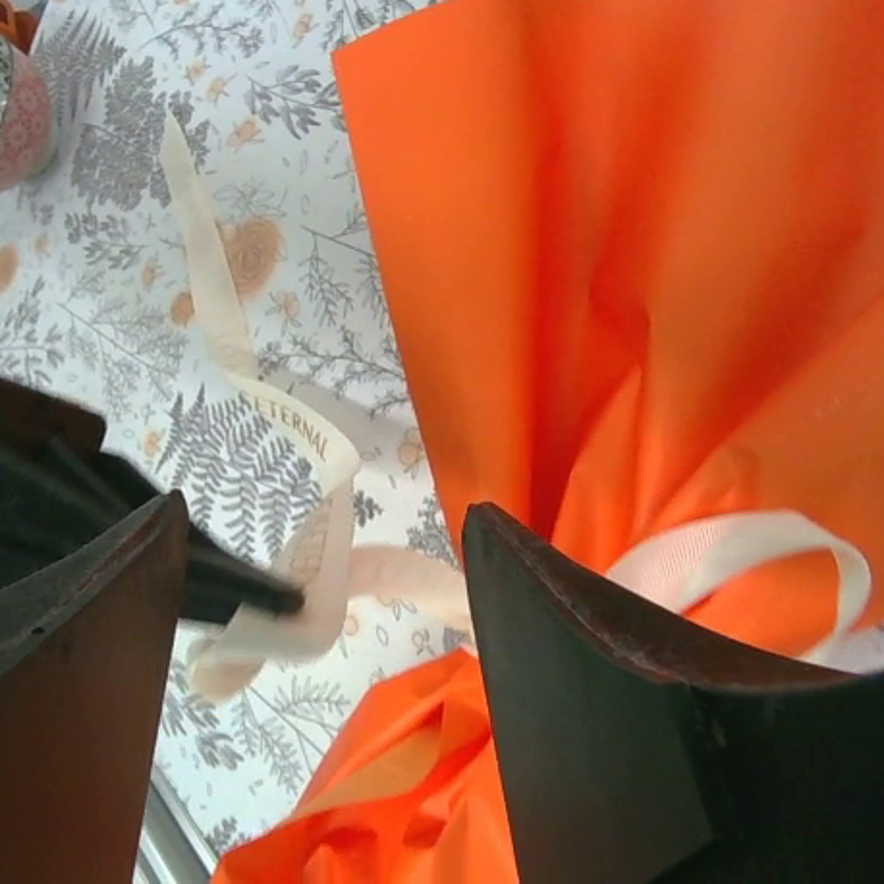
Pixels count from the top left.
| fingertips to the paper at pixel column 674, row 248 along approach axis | 94 millimetres |
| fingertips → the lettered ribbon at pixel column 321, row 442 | 199 millimetres |
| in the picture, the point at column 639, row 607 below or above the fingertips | below |
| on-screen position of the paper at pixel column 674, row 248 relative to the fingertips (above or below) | above |
